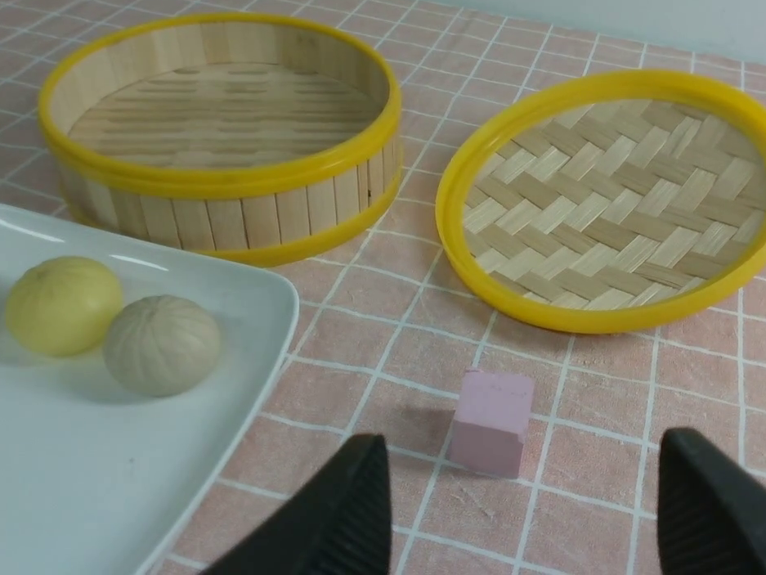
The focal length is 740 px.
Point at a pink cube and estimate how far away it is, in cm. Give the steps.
Pixel: (493, 412)
Endpoints: (482, 471), (499, 374)
Size in the image = sqrt((499 - 482)^2 + (471 - 374)^2) = 98 px
Real size ≈ 4.7 cm
Depth = focal length * real size / size in the image = 740 * 4.7 / 98 = 35.5 cm
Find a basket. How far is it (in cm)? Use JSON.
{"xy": [220, 118], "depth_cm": 52.8}
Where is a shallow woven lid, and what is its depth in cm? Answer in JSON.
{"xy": [616, 201], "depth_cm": 49.2}
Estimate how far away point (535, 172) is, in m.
0.519
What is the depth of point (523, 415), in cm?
34.2
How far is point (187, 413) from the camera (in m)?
0.363
